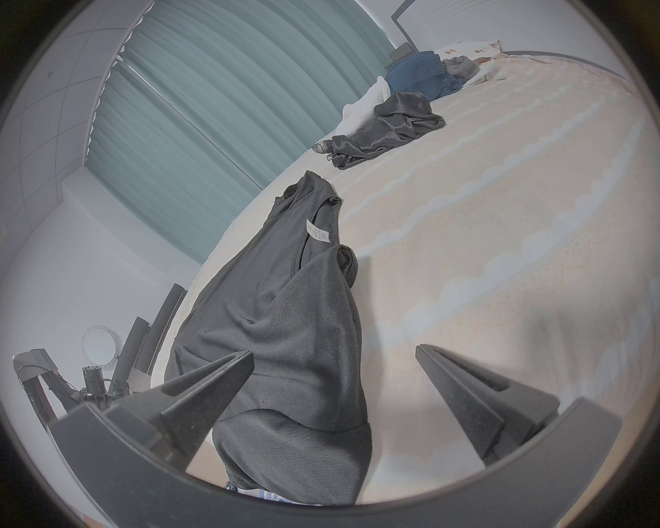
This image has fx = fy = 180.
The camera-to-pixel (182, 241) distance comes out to 201.9 centimeters.
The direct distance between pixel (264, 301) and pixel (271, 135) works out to 162.8 centimeters.
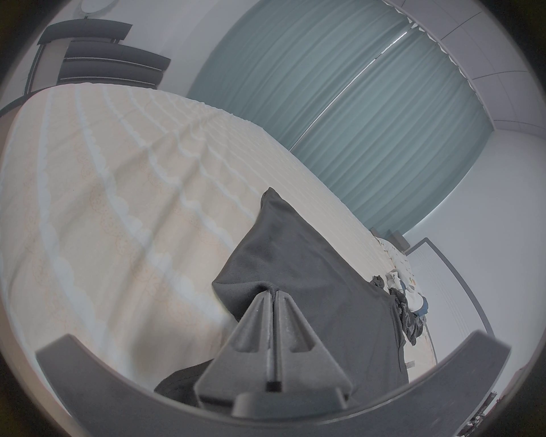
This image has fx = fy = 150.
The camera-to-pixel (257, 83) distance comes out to 126.1 centimeters.
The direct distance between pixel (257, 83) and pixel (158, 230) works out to 187.4 centimeters.
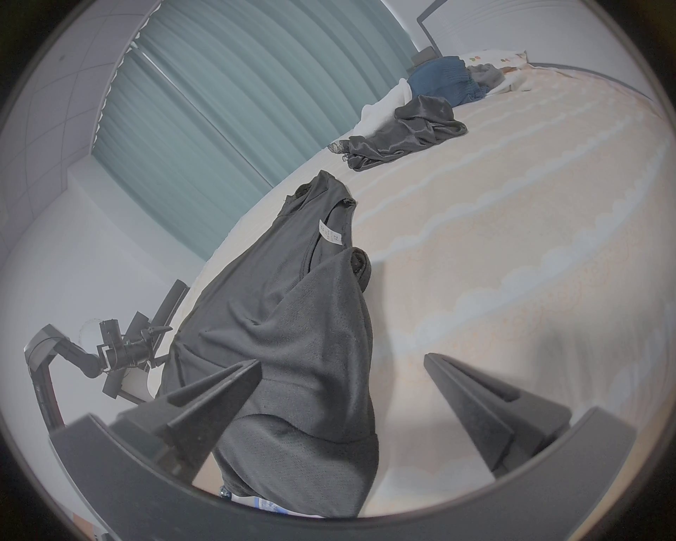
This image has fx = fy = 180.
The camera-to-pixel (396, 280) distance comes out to 13.0 centimeters.
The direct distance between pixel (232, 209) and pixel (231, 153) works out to 60.1 centimeters.
